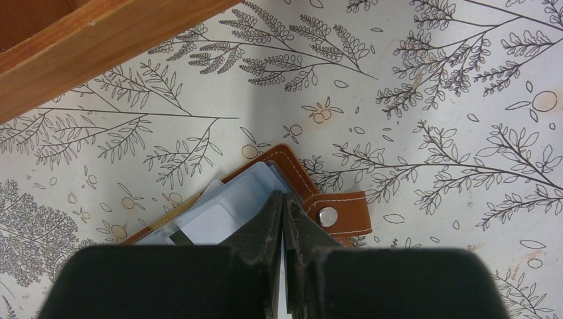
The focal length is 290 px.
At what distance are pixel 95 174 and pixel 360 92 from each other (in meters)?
0.161

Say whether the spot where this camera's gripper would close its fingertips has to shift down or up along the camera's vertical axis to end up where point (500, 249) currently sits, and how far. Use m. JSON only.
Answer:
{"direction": "down", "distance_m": 0.026}

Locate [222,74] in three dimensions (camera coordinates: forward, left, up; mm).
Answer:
(142, 31, 44)

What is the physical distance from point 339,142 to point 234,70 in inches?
2.47

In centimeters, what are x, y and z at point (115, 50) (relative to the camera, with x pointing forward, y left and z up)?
(12.8, 7.6, 5.0)

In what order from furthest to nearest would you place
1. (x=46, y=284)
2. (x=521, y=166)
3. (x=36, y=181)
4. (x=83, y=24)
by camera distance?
(x=46, y=284) → (x=36, y=181) → (x=521, y=166) → (x=83, y=24)

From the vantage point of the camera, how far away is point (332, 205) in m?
0.143

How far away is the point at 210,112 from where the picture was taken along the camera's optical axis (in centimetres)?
14.9

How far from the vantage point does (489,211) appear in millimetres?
139

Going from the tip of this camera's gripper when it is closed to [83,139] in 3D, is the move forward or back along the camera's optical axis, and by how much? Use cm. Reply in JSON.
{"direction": "forward", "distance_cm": 1.9}

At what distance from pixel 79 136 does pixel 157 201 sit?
0.059 m

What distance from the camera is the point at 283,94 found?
14.0 cm

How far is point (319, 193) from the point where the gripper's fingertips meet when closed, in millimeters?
19

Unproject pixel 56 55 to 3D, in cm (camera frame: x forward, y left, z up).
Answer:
(10.8, 8.7, 4.1)

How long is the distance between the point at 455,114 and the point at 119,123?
6.82 inches

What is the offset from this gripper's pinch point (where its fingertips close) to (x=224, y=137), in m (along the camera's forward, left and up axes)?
(0.003, 0.031, 0.032)

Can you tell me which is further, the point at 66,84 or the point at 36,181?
the point at 36,181

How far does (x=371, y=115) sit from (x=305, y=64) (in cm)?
3.9

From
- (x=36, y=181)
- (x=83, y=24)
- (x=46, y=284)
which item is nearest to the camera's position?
(x=83, y=24)

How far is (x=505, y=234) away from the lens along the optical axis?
141mm

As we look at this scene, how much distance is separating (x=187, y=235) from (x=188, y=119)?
0.205 feet

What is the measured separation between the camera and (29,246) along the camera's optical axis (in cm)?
20.4

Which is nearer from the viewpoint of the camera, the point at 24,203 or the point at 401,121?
the point at 401,121

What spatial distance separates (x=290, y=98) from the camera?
5.50 inches

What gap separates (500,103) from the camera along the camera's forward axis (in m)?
0.124

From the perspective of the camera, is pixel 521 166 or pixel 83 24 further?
pixel 521 166

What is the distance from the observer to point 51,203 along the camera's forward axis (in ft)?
0.617
